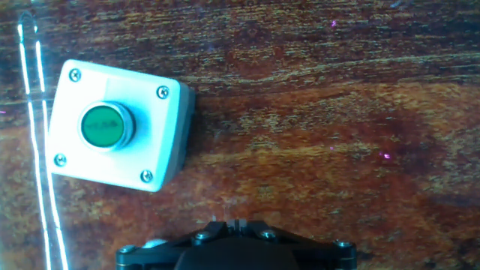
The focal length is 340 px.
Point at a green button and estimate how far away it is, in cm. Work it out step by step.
Location: (102, 121)
Endpoints: (81, 126), (124, 126)
Size in the image = 124 - 81 = 43 px
Actual size ≈ 2.3 cm
Depth = focal length · actual size / size in the image = 340 · 2.3 / 43 = 18.2 cm
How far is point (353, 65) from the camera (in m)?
0.274
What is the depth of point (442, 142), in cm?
27.7
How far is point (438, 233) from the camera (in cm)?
28.0
